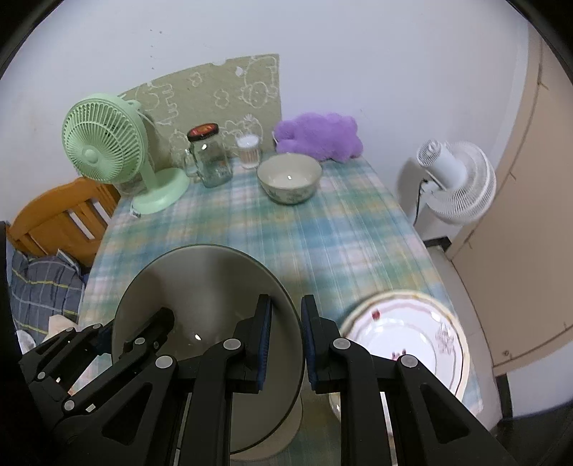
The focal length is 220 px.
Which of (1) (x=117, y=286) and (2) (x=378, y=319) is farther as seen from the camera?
(1) (x=117, y=286)

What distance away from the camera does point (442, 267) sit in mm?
1110

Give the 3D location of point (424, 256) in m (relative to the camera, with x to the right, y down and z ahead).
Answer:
(0.256, 0.020, 0.346)

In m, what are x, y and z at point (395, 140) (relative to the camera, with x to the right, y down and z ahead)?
(0.361, -0.341, 0.597)

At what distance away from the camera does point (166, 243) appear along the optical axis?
1.293 ft

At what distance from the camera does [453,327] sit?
21.7cm

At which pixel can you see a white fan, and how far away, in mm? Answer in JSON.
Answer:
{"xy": [455, 179], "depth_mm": 483}

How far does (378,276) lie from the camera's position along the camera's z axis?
0.33 m

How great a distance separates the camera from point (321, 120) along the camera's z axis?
47.1cm

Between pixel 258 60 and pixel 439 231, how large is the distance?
125.2 centimetres

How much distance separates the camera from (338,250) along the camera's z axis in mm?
366

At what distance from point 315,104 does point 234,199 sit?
33.2 cm

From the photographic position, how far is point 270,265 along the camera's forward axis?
35.5 centimetres

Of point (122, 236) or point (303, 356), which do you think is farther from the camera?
point (122, 236)

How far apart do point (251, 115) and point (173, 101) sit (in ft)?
0.69

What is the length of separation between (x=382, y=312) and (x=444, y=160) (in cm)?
48.9

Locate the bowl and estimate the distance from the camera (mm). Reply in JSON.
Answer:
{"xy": [201, 286], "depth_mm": 144}

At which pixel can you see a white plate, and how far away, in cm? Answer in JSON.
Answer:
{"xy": [411, 329], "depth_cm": 24.4}

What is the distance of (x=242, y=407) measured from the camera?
0.369 ft

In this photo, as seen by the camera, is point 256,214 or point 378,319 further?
point 256,214
